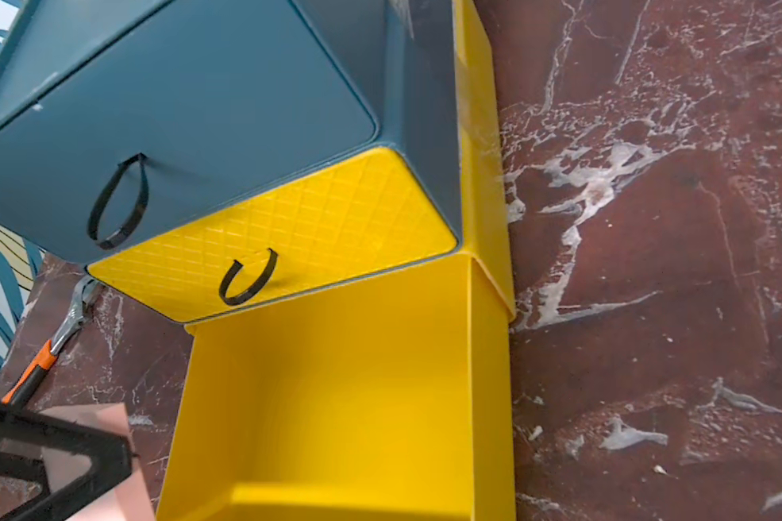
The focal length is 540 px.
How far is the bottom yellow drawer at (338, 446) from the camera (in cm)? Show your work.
Actual size ≈ 18.8 cm
Edge pixels: (171, 452), (511, 440)
Size in the image = √((511 - 171)² + (452 - 440)²) = 340 px
Depth = focal length × actual size / size in the image = 540 × 18.8 / 340 = 29.9 cm
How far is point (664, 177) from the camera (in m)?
0.281
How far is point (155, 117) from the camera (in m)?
0.191
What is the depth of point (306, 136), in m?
0.195
